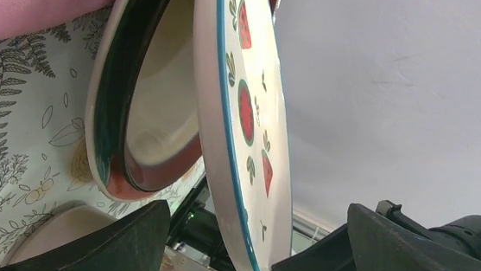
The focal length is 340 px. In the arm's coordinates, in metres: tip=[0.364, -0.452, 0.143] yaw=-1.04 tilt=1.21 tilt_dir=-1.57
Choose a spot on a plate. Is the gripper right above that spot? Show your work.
Plate: pixel (256, 203)
Going straight down, the gripper lands at: (31, 107)
Gap right in the image ≈ 0.006 m
Gap up in the image ≈ -0.055 m
Image right, in the arm's axes = (cos(yaw), sin(yaw)) = (cos(-1.04), sin(-1.04)) = (0.506, -0.862)
Image up, in the arm's axes = (-sin(yaw), cos(yaw)) = (0.862, 0.506)
Move = gap right · image right + gap up · image up = 0.006 · (0.506, -0.862) + (-0.055) · (0.862, 0.506) = (-0.044, -0.033) m
New position = tip + move = (0.364, -0.452) + (-0.044, -0.033) = (0.320, -0.485) m
Distance to move = √((-0.044)² + (-0.033)²) = 0.055 m
Lined up (within 0.02 m)? 0.055 ≥ 0.02, so no
